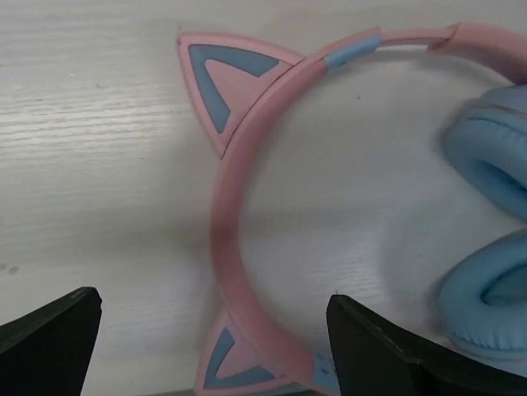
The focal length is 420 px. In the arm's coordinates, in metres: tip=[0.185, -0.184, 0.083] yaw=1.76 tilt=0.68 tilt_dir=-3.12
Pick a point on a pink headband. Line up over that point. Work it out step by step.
Pink headband: at (243, 81)
Spot straight below the gripper: (198, 254)
Offset right in the picture: about 0.017 m
Offset up in the picture: about 0.080 m
Picture right, in the arm's axes = (cos(yaw), sin(yaw)) = (cos(1.76), sin(1.76)) = (-0.188, 0.982)
Picture up, in the arm's axes = (-sin(yaw), cos(yaw)) = (-0.982, -0.188)
Move = offset right * picture right + offset up * picture up = 0.017 * (-0.188, 0.982) + 0.080 * (-0.982, -0.188) = (-0.082, 0.002) m
Goal = tip + move = (0.185, -0.184) + (-0.082, 0.002) = (0.103, -0.182) m
Length of the move = sqrt((-0.082)^2 + 0.002^2) = 0.082 m
Lined up to begin with (within 0.02 m)? 0.082 >= 0.02, so no
